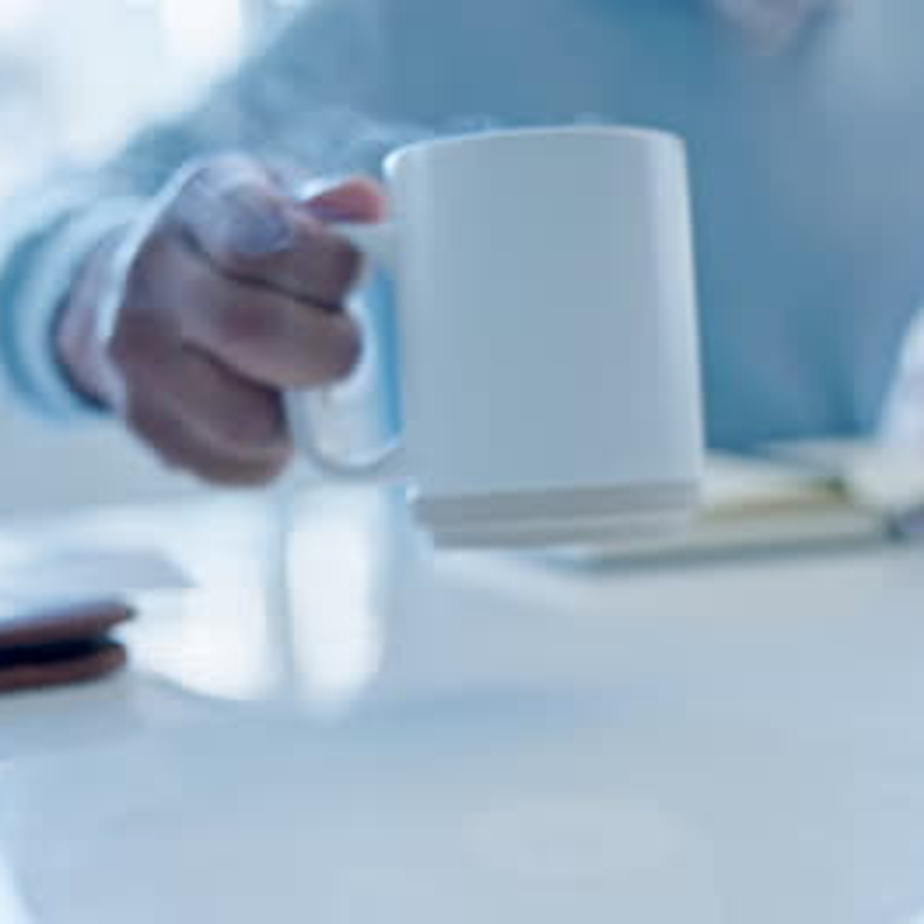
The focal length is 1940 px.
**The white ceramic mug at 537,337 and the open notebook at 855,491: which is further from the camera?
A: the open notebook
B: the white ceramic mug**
A

